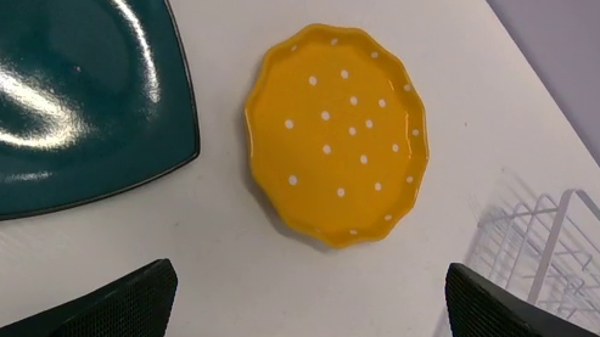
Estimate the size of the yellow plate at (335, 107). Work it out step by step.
Physical span ≈ 19.3 cm
Edges: (326, 25), (347, 245)
Span in the image = √((347 - 326)² + (245 - 25)²) = 221 px
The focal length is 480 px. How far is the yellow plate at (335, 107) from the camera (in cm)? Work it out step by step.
Depth = focal length × physical span / span in the image = 480 × 19.3 / 221 = 41.9 cm
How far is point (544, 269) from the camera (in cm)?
46.1
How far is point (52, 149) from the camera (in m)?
0.30
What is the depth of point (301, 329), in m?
0.42
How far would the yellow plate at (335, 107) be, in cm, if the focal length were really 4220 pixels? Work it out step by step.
Depth = focal length × physical span / span in the image = 4220 × 19.3 / 221 = 368.5 cm
